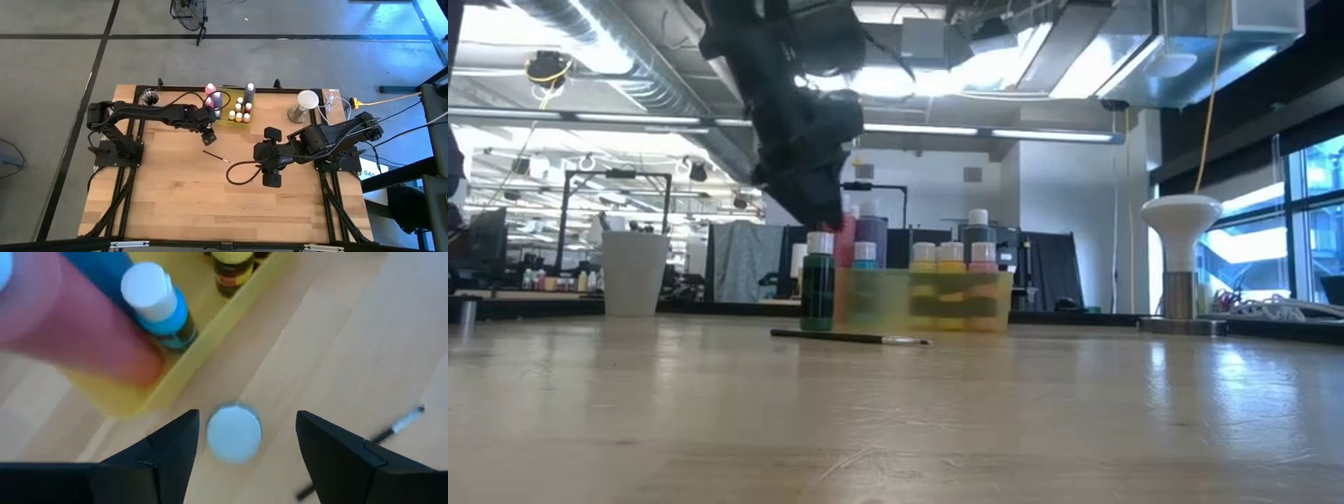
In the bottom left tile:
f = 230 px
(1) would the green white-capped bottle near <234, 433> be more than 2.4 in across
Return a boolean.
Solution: False
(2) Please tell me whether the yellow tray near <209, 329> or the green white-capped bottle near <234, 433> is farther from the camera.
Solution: yellow tray
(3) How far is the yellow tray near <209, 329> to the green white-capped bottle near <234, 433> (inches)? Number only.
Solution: 3.1
